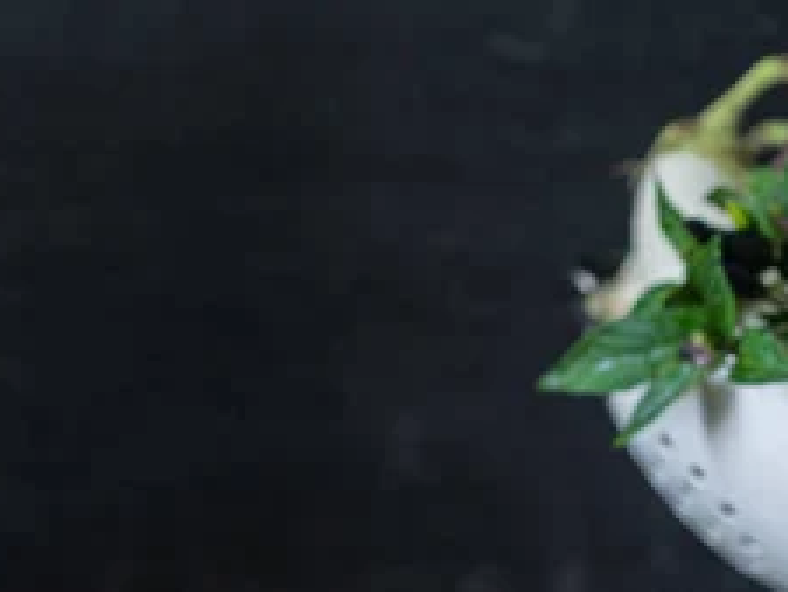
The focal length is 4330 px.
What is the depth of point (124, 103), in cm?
186.3
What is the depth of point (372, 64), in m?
1.850
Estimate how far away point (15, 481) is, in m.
1.922
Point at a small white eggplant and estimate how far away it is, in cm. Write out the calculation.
Location: (684, 183)
Opposite edges: (597, 320), (768, 57)
Apparent size = √((768 − 597)² + (320 − 57)²) = 314 px
Actual size ≈ 11.9 cm
Distance = focal length × actual size ÷ apparent size = 4330 × 11.9 ÷ 314 = 164.1 cm
